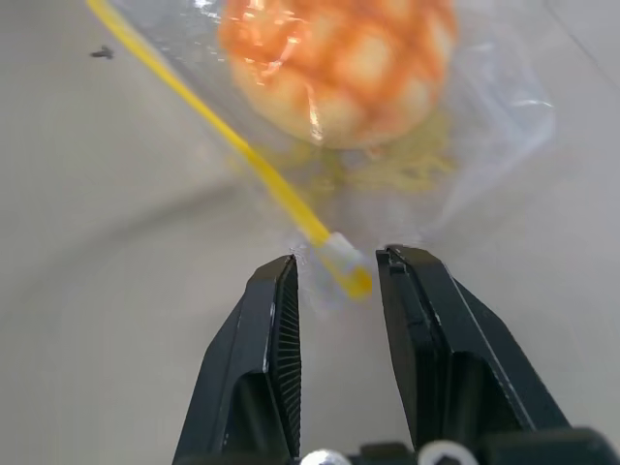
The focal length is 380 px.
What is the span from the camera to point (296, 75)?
112 mm

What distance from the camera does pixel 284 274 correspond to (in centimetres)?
8.5

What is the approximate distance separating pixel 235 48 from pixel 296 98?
26 mm

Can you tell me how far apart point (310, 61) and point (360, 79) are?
0.61 inches

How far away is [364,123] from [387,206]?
0.090ft

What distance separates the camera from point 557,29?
17.4 centimetres

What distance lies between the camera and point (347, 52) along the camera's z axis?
0.109 metres

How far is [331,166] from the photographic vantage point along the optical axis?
12.6 centimetres

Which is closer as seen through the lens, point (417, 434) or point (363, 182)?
point (417, 434)

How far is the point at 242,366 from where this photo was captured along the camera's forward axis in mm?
62

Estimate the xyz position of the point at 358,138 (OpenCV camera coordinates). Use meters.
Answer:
(0.018, -0.029, 0.120)

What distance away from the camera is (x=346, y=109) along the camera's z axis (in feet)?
0.370

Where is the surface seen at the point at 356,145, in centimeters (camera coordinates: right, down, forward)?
(1.7, -2.7, 12.3)

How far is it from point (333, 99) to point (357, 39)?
1.8 cm

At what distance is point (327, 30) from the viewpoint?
0.109m

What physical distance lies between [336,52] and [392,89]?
0.020 metres

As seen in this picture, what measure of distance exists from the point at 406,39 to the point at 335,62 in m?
0.025

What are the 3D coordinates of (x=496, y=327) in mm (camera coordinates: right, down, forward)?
(33, 17, 64)

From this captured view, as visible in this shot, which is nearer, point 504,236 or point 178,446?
point 178,446

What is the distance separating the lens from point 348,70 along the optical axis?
109 millimetres

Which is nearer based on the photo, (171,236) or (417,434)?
(417,434)
